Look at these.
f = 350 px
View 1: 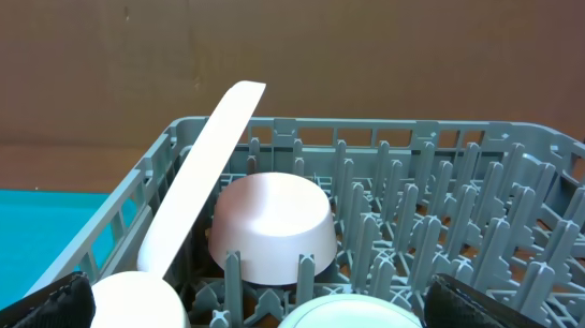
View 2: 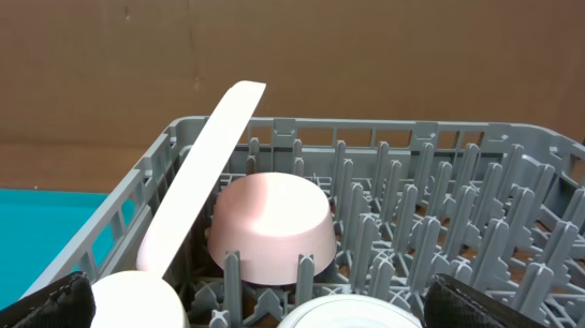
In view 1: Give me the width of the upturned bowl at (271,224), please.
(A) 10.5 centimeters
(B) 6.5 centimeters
A
